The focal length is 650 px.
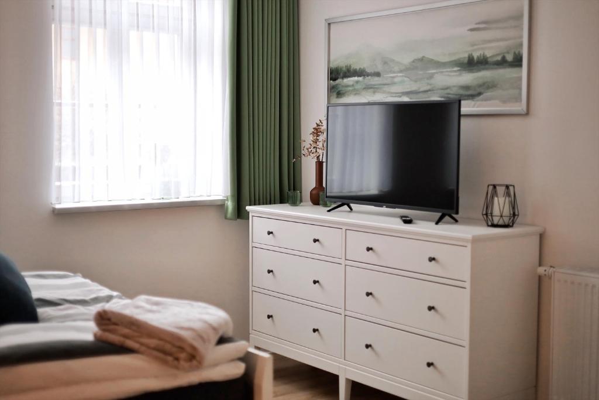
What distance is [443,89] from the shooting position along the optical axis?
3277mm

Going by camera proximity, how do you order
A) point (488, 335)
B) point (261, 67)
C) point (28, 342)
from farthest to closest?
1. point (261, 67)
2. point (488, 335)
3. point (28, 342)

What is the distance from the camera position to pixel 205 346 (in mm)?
1587

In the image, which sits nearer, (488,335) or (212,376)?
(212,376)

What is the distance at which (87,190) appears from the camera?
335 cm

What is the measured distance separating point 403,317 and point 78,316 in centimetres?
148

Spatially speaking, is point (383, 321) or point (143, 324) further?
point (383, 321)

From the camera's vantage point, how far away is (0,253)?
209 centimetres

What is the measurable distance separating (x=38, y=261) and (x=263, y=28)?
72.4 inches

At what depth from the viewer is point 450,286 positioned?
2713mm

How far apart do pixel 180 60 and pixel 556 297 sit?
229cm

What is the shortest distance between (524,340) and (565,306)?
253 millimetres

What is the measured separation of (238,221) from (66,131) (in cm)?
117

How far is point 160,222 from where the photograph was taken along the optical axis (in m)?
3.65

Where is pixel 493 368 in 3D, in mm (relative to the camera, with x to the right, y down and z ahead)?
(825, 714, 2771)

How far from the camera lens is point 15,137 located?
3.12m

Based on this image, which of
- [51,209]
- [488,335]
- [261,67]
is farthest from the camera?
[261,67]

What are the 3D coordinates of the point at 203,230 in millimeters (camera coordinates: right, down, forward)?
(-562, 179, 3828)

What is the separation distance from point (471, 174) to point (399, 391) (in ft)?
3.57

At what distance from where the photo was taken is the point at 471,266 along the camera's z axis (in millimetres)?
2627

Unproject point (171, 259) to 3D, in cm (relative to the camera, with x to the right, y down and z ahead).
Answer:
(-72, 34, 369)

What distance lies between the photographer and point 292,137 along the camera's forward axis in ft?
13.3
